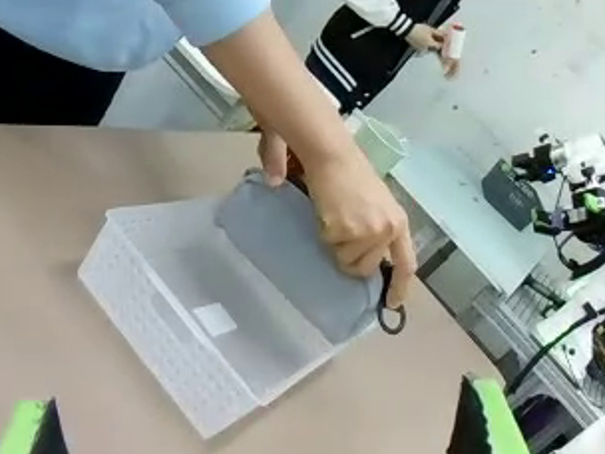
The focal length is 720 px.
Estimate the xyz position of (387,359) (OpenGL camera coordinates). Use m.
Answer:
(0.113, -0.174, -0.939)

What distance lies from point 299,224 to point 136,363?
0.23 metres

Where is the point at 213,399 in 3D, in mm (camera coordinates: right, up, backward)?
(-70, -141, -577)

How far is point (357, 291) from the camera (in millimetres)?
733

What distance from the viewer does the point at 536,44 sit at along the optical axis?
10.619 ft

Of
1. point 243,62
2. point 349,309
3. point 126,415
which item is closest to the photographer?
point 126,415

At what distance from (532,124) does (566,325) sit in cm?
156.4

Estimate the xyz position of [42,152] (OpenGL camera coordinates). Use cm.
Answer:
(-27.6, 7.9, -73.3)

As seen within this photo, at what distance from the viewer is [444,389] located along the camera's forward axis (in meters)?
1.00

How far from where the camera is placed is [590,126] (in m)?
3.18

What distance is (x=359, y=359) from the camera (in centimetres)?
88.3

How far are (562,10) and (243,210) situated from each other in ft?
9.47

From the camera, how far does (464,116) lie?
3458 millimetres

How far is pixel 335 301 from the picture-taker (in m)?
0.74

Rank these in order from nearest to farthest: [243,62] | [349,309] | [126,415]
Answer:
1. [126,415]
2. [243,62]
3. [349,309]

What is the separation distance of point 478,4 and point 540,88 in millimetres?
502

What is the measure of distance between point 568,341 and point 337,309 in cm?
146.8

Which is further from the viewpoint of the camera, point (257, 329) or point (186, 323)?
point (257, 329)

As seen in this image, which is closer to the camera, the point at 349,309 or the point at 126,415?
the point at 126,415

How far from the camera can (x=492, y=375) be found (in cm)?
116.6

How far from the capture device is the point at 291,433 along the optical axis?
26.87 inches

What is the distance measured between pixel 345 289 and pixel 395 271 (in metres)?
0.06
